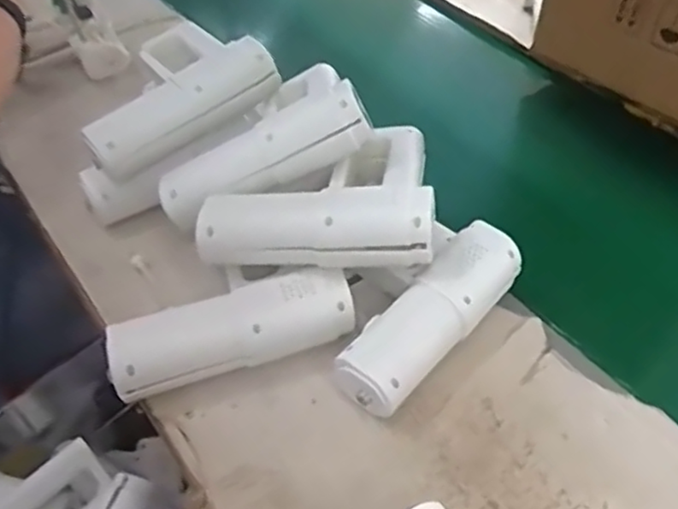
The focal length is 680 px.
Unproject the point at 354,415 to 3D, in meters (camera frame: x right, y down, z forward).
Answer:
(0.014, 0.136, 0.579)

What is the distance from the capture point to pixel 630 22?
32.86 inches

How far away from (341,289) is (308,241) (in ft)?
0.174

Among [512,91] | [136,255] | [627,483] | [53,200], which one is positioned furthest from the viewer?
[512,91]

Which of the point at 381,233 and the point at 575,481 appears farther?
the point at 381,233

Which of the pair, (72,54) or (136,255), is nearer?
(136,255)

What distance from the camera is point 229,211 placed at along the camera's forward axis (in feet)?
2.041

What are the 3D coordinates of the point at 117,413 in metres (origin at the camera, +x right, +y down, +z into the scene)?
(-0.366, 0.265, 1.166)

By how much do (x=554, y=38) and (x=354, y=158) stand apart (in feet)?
1.487

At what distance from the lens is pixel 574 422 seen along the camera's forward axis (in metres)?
0.568

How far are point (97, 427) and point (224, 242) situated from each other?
695 millimetres

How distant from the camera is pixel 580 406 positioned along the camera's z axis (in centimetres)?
57.5

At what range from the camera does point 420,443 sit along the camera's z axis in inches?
22.08

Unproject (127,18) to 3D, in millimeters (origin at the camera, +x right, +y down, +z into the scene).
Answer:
(-354, -398, 1183)

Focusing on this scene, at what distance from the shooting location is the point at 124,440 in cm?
119.3

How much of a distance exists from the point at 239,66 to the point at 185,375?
1.149ft

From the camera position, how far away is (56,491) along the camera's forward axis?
2.747ft

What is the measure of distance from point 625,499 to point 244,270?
38.0cm

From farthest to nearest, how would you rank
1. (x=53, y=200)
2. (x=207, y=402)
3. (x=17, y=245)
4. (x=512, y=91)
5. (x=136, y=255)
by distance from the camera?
(x=512, y=91) > (x=17, y=245) > (x=53, y=200) > (x=136, y=255) > (x=207, y=402)

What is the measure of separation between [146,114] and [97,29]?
42.1 centimetres

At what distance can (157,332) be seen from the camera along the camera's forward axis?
594 mm

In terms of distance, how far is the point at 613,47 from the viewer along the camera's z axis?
88.0 cm

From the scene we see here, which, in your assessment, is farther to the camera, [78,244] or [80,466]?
[80,466]
